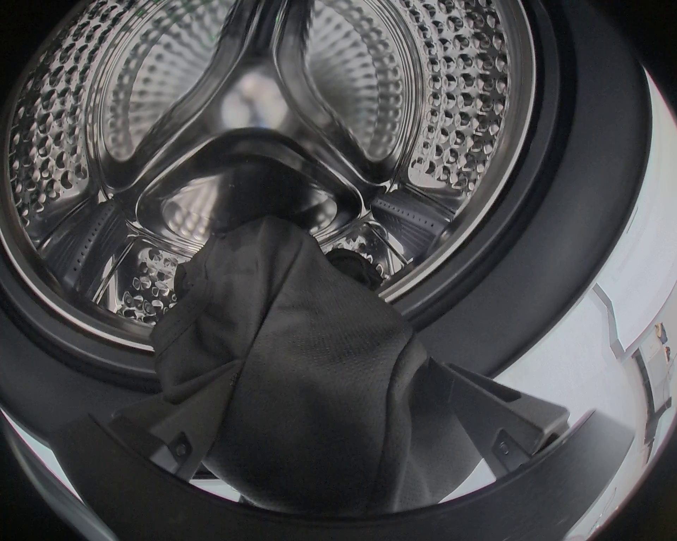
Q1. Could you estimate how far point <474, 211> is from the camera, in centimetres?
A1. 11 centimeters.

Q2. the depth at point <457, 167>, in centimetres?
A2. 20 centimeters.

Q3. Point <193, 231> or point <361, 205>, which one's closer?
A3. Point <193, 231>.

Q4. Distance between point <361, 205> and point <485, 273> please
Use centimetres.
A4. 26 centimeters.

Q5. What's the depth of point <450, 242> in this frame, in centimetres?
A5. 11 centimeters.

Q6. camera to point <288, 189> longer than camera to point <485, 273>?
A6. Yep.

